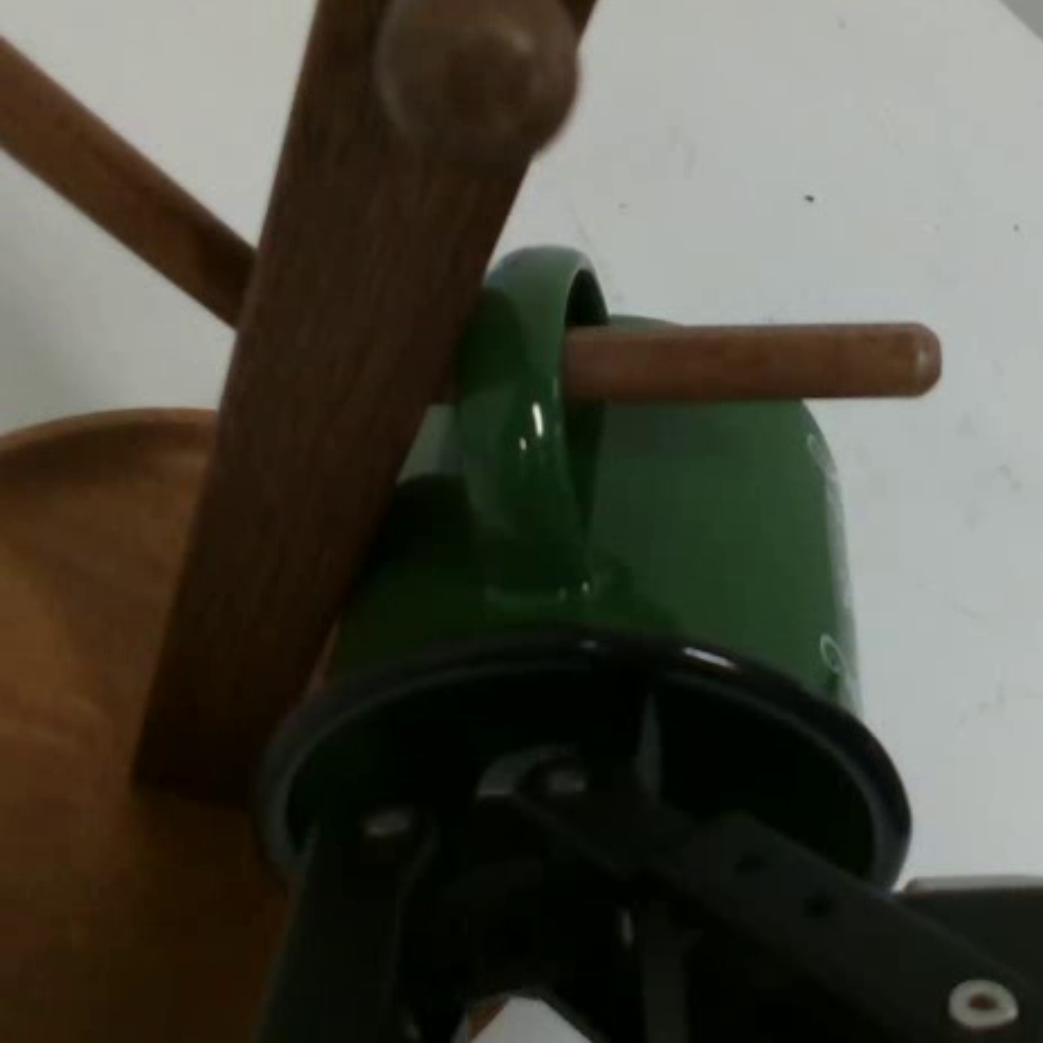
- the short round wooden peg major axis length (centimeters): 4.4
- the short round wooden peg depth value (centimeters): 16.1
